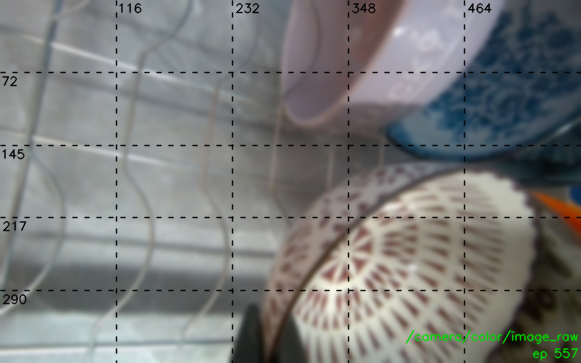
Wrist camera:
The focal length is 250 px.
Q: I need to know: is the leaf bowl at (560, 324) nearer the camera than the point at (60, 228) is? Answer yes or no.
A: yes
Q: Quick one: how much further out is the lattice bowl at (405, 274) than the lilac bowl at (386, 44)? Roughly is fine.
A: The gap is 52 mm.
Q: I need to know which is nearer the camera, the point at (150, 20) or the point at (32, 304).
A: The point at (32, 304) is in front.
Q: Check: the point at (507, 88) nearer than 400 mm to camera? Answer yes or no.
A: yes
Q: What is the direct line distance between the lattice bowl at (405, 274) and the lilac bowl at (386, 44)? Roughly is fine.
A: approx 101 mm
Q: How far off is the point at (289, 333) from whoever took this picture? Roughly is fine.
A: About 77 mm.
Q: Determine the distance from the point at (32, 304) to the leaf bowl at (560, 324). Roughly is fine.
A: My estimate is 243 mm.
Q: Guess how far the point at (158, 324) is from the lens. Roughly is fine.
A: The camera is 156 mm from the point at (158, 324).
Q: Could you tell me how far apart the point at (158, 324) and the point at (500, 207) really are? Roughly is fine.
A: They're about 186 mm apart.
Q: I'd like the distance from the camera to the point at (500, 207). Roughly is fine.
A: Approximately 101 mm.
